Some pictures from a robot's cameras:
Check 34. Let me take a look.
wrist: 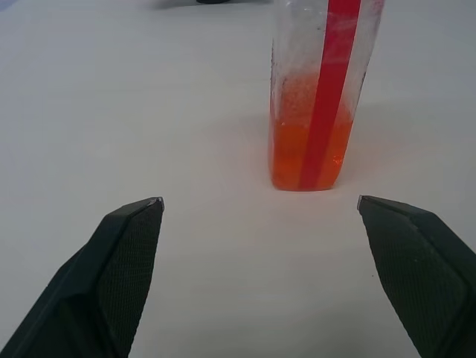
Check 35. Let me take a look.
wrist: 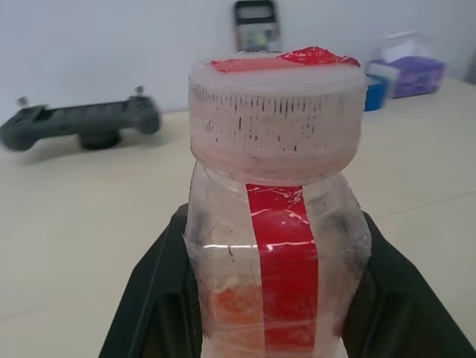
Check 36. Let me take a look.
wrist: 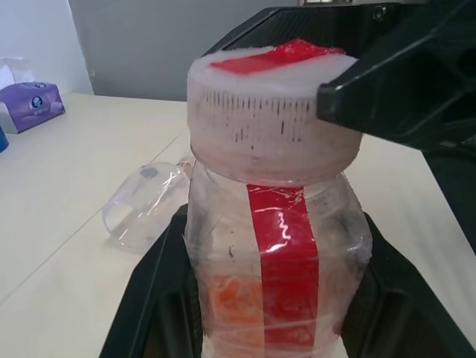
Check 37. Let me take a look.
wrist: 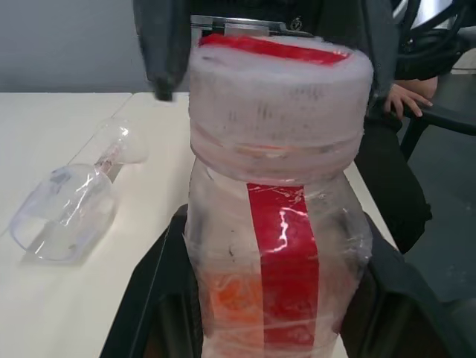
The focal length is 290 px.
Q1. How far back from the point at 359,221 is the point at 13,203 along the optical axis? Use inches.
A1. 10.2 inches

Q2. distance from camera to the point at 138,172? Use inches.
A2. 14.7 inches

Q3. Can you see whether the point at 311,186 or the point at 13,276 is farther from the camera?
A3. the point at 13,276

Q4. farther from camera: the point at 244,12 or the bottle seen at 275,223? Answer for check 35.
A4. the point at 244,12

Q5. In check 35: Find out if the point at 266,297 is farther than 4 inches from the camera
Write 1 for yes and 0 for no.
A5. 0

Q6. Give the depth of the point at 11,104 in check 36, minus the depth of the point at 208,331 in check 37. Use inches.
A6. 18.0 inches

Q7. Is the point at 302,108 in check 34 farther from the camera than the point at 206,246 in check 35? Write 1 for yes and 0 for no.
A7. 1

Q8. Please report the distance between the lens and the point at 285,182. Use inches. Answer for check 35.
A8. 2.4 inches

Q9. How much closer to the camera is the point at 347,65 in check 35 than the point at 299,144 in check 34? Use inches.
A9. 4.2 inches

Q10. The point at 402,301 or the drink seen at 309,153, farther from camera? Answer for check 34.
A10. the drink seen at 309,153

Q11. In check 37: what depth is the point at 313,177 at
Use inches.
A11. 2.4 inches

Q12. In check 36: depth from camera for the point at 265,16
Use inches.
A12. 3.3 inches

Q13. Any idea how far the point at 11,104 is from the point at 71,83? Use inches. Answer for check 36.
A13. 10.1 inches

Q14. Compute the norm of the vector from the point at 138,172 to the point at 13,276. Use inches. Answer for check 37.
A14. 6.6 inches

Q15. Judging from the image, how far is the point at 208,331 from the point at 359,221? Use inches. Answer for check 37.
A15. 1.7 inches

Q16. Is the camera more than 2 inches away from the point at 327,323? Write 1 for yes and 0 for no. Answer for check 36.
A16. 1

